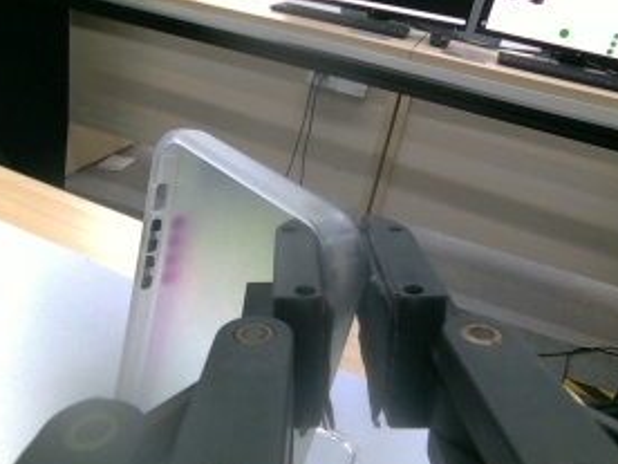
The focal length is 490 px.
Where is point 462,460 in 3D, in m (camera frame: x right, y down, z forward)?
(0.021, 0.032, 0.069)

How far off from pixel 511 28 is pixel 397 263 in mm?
1562

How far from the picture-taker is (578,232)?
4.389 ft

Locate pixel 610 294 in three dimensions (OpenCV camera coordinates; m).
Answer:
(1.096, 0.229, 1.795)

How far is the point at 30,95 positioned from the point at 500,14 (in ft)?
4.341

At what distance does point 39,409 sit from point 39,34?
1190mm

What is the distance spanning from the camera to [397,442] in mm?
294

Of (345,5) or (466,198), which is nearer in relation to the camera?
(466,198)

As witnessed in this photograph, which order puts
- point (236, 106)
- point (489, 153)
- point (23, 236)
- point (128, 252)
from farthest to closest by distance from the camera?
point (236, 106)
point (489, 153)
point (128, 252)
point (23, 236)

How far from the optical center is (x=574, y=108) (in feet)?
3.038

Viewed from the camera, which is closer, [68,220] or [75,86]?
[68,220]

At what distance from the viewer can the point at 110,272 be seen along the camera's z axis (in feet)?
1.245

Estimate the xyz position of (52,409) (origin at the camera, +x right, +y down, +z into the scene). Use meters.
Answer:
(-0.146, 0.101, 0.271)

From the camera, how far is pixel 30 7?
1140mm

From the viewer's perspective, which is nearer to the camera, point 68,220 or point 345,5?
point 68,220

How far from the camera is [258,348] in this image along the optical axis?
0.067 meters

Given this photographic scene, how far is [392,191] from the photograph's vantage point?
145.5cm

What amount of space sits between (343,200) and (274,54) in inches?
24.31

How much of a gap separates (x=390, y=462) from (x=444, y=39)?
1.341 meters

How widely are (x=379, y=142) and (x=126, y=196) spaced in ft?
3.246

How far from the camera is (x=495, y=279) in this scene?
5.803 feet

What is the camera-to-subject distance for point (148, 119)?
159.8 centimetres

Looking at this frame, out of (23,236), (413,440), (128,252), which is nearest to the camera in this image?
(413,440)
